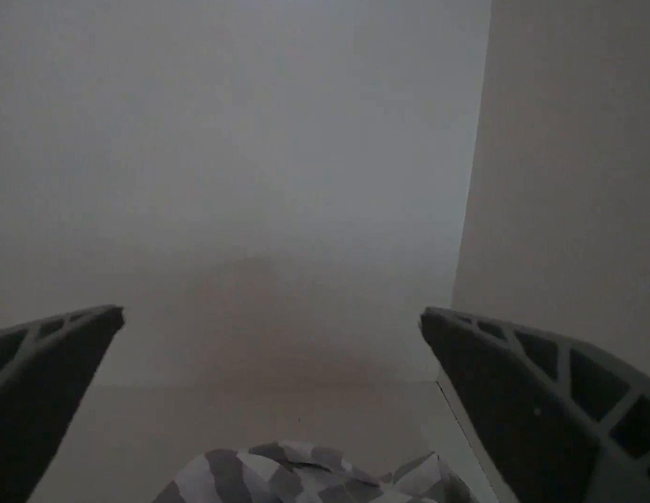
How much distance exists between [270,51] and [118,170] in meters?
0.176

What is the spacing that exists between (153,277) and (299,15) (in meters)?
0.285

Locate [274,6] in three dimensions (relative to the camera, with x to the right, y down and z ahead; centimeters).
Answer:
(-3.9, -20.4, 35.7)

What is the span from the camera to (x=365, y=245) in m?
0.464

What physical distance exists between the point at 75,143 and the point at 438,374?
455 mm

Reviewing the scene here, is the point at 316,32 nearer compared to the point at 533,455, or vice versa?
the point at 533,455

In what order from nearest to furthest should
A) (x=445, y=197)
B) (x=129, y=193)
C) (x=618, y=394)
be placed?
(x=618, y=394) < (x=129, y=193) < (x=445, y=197)

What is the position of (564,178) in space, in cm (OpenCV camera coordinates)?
(16.6, -4.8, 31.5)

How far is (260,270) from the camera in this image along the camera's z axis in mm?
459

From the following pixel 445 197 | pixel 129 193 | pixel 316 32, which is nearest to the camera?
pixel 316 32

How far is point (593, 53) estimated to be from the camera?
0.272 m

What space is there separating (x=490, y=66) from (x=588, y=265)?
0.656 ft

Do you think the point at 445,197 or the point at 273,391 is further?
the point at 273,391

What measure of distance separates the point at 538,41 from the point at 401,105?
0.411 ft

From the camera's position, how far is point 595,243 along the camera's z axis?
0.291 m

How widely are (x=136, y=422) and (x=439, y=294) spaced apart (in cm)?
33.8

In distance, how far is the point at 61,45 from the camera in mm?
342

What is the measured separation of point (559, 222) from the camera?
32.5 cm

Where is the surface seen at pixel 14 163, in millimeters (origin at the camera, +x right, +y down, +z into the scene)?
(-284, -76, 378)

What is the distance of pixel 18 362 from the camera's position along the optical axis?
0.072 metres

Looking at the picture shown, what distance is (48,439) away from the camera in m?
0.080

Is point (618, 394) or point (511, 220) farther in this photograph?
point (511, 220)

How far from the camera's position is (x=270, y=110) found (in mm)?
394
